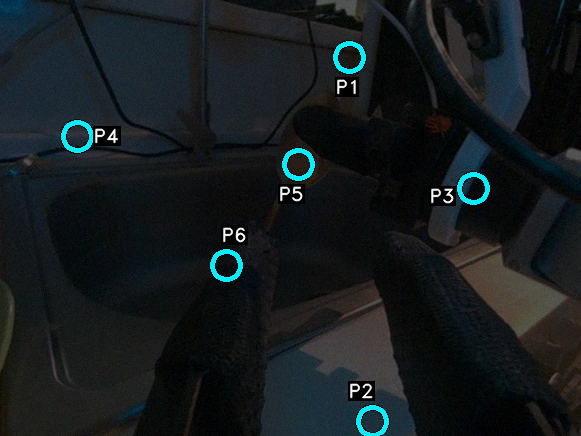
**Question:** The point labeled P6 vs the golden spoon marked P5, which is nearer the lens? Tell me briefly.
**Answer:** The point labeled P6, it seems.

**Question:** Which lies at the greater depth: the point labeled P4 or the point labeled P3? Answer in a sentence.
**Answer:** The point labeled P4 is further away.

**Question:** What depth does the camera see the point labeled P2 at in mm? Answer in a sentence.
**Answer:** It's about 157 mm away.

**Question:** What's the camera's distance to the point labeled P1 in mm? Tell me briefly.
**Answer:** Depth: 725 mm.

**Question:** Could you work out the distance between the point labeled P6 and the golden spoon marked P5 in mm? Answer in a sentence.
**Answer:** It comes to 154 mm.

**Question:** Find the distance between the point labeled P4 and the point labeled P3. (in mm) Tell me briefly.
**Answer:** Just about 518 mm.

